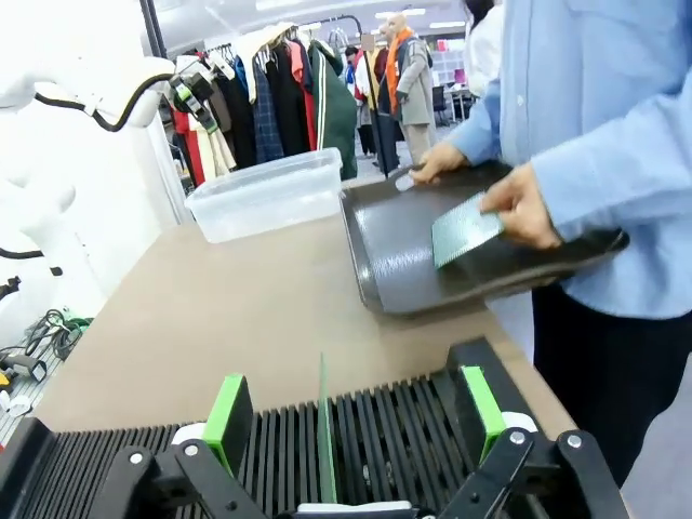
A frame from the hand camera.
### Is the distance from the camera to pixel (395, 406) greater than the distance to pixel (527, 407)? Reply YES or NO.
YES.

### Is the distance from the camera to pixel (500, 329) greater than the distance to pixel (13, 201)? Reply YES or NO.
NO.

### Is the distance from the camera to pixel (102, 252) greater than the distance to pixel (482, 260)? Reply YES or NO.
YES.

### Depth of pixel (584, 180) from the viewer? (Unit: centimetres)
Pixel (584, 180) lies at roughly 30.3 centimeters from the camera.

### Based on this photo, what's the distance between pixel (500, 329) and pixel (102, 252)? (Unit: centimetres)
Straight-line distance, pixel (500, 329) to pixel (102, 252): 212.1 centimeters.

